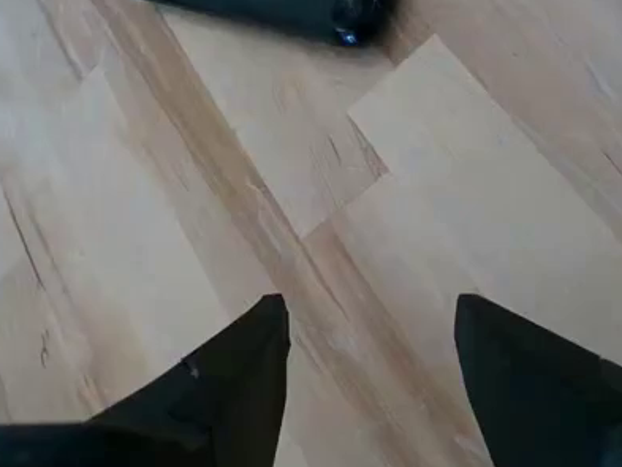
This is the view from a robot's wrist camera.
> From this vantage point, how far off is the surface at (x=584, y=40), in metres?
0.166m
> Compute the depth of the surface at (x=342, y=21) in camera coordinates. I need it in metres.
0.191m
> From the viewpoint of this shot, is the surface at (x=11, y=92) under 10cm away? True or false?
false
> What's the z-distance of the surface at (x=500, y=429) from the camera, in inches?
3.4in
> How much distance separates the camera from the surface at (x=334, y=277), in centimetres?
19.5cm
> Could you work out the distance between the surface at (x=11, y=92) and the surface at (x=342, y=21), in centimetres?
21.2cm
